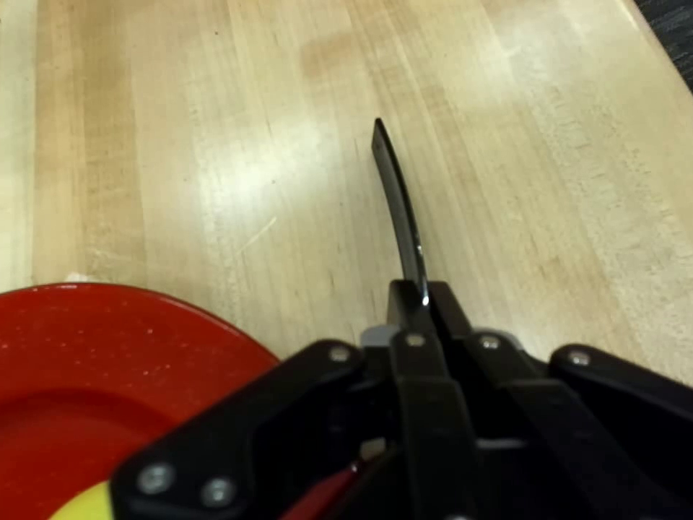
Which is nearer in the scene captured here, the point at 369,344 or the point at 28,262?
the point at 369,344

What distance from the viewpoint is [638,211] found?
0.180 metres

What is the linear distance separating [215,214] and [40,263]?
8.1 cm

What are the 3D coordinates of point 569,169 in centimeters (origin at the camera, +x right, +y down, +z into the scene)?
(7.9, -3.2, 19.0)

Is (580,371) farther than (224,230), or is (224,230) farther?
(224,230)

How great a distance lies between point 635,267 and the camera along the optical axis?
17.4 cm

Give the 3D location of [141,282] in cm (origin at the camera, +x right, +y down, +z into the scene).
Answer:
(-8.2, 0.9, 20.9)

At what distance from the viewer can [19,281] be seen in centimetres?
22.2

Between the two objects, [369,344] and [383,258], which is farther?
[383,258]

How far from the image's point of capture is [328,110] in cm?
22.0

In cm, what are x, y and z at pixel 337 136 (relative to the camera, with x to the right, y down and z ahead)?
(-0.4, -5.0, 21.4)

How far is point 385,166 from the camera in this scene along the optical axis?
19.6cm

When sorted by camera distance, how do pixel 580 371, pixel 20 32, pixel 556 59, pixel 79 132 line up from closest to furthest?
pixel 580 371 → pixel 556 59 → pixel 79 132 → pixel 20 32

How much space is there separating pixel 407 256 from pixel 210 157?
10.0 cm

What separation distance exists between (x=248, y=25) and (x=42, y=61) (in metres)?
0.113

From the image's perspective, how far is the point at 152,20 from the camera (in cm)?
26.1

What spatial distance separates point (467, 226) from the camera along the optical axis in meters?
0.190

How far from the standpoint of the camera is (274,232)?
0.204m

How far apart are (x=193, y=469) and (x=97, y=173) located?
188 millimetres

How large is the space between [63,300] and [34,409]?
0.040 metres

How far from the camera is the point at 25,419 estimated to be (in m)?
0.183

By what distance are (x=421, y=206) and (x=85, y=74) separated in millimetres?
183

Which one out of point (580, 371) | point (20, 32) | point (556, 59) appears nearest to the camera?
point (580, 371)
